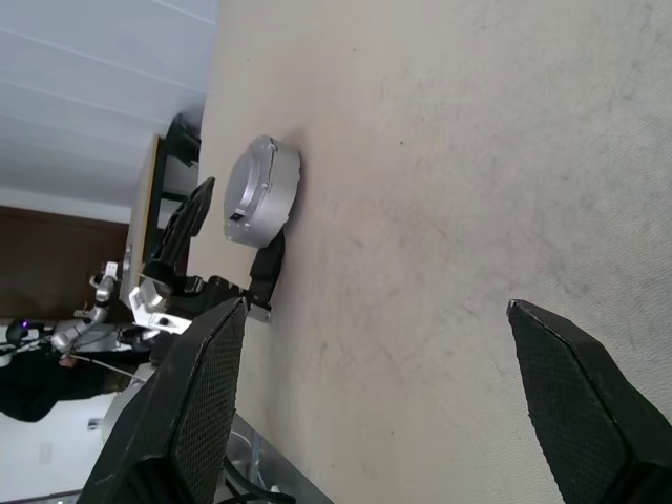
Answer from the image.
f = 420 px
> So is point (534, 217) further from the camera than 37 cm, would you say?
No
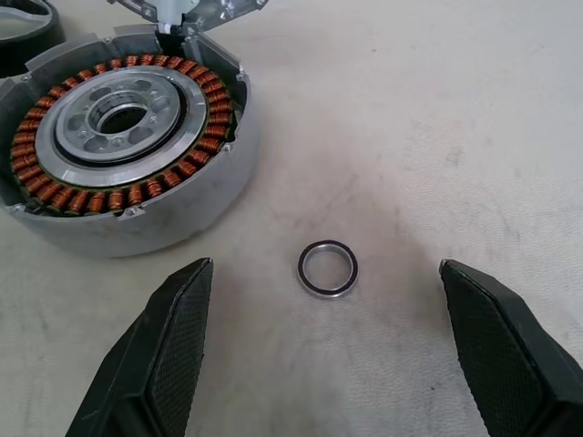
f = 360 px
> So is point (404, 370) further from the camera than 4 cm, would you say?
Yes
